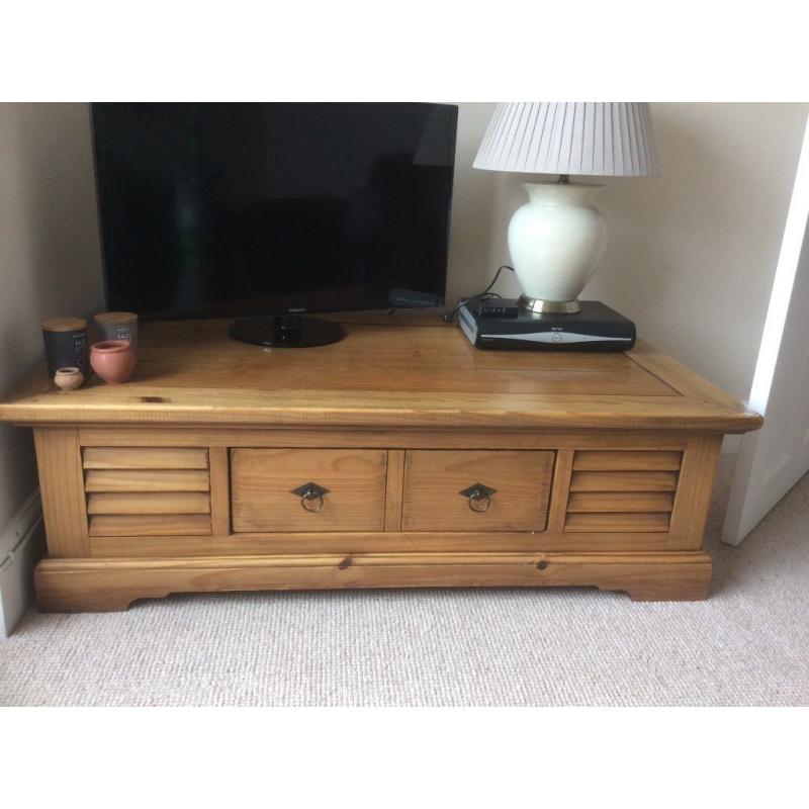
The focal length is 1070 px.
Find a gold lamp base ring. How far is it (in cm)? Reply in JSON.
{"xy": [548, 305], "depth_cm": 227.8}
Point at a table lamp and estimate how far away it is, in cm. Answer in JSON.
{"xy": [563, 204], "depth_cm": 221.2}
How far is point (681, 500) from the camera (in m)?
2.052
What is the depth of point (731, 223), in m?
2.544
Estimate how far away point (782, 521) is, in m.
2.425
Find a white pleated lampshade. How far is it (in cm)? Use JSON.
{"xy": [569, 140], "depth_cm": 207.6}
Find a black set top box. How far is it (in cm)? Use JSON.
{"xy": [545, 327], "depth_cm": 220.7}
